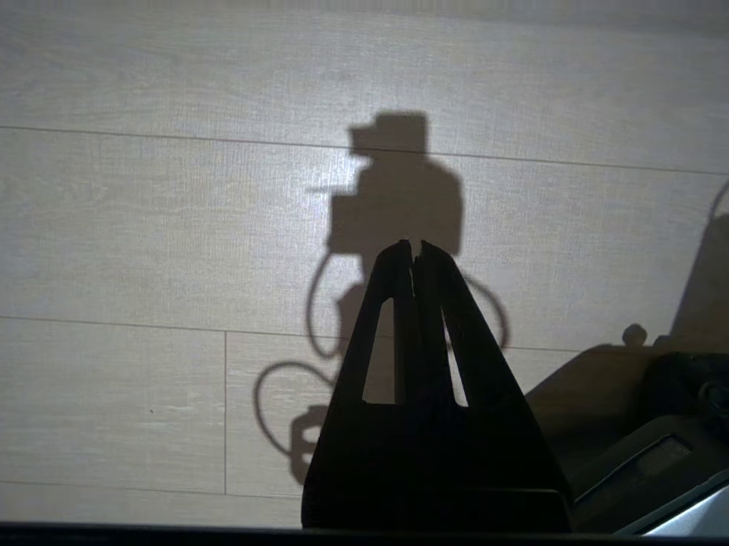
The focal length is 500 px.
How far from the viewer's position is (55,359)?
1.765 feet

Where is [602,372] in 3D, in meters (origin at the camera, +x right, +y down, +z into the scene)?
(0.260, 0.109, 0.532)

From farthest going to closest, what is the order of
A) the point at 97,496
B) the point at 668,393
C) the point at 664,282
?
1. the point at 97,496
2. the point at 664,282
3. the point at 668,393

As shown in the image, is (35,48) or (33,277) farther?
(33,277)

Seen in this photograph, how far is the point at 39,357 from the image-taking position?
538 millimetres

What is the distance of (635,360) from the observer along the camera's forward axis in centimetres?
52.9

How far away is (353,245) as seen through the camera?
20.06 inches

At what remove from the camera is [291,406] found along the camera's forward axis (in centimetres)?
54.4

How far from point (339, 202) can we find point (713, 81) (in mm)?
385

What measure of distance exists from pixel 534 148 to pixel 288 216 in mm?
256

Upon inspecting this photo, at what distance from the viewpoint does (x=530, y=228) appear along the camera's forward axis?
0.50m

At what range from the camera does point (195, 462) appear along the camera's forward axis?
0.56m

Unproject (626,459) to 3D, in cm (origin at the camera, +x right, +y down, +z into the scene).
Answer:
(18.8, 13.4, 34.8)

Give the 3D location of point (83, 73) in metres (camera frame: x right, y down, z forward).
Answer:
(-0.273, -0.194, 0.480)

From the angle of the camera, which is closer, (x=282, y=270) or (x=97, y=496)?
(x=282, y=270)

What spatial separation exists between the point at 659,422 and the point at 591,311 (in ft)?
0.58

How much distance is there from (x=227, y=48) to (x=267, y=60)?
0.04 m

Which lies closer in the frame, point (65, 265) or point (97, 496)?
point (65, 265)

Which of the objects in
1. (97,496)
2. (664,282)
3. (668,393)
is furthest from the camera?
(97,496)

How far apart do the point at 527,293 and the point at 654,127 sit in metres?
0.20

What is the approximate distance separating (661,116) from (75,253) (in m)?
0.61

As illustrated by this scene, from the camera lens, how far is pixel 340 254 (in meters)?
0.51

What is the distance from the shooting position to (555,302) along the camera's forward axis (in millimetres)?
518
